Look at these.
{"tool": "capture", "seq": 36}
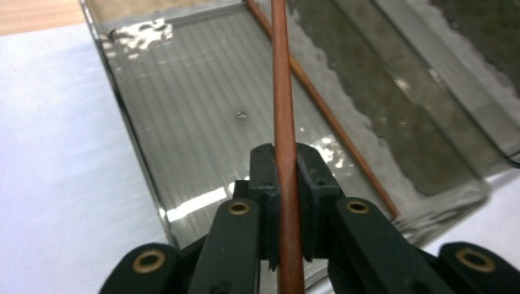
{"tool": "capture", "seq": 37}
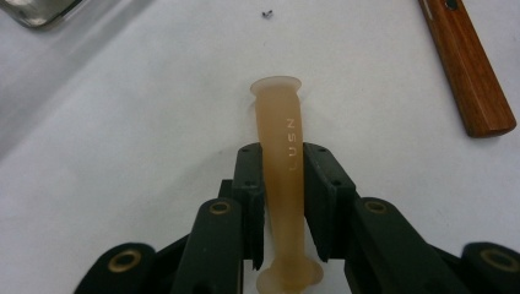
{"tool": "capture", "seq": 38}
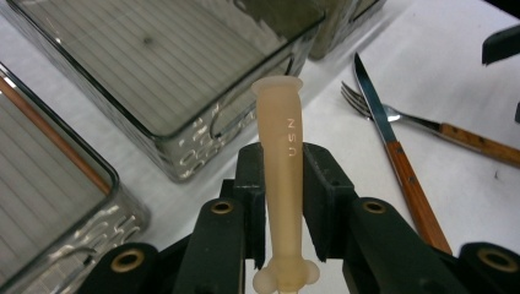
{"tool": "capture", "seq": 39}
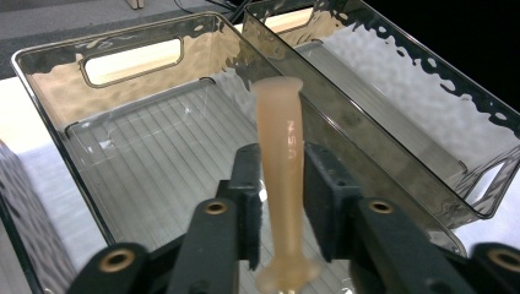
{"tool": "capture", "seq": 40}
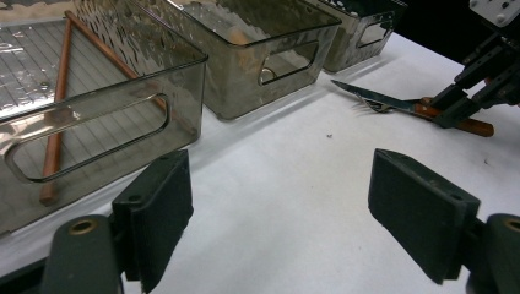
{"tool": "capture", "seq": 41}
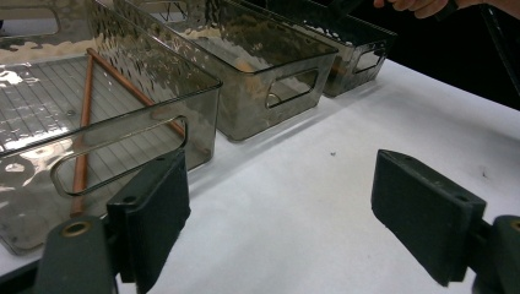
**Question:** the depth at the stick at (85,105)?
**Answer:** 26 cm

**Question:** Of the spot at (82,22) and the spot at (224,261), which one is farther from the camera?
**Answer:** the spot at (82,22)

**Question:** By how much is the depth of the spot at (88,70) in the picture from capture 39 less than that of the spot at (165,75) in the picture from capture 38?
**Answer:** 3 cm

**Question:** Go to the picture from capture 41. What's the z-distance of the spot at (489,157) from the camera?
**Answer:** 33 cm

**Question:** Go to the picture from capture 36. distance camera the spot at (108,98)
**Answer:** 21 cm

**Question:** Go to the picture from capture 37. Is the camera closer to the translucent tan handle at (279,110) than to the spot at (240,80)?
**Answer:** yes

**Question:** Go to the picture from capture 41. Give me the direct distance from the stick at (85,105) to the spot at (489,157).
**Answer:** 47 cm

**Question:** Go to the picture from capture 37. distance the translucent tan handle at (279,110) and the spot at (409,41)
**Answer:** 8 cm

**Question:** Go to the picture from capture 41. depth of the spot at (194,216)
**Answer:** 20 cm

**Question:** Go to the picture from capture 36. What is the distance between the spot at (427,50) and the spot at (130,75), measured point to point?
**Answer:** 31 cm

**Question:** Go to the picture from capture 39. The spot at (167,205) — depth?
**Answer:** 21 cm

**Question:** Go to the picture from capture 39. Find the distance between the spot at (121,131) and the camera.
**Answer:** 23 cm

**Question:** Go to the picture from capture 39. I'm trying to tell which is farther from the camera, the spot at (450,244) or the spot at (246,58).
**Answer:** the spot at (246,58)

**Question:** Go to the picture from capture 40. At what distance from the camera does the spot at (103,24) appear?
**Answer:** 28 cm

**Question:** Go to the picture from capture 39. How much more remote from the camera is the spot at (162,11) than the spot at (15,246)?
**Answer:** 118 cm

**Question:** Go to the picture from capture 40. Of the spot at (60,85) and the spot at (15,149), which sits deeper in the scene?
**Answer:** the spot at (60,85)

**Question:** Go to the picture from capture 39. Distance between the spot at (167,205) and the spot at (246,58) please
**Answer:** 14 cm

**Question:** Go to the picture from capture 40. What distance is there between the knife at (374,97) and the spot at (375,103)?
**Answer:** 1 cm

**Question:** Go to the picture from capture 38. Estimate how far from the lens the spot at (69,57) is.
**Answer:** 14 cm

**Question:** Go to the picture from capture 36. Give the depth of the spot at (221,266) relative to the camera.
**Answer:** 5 cm

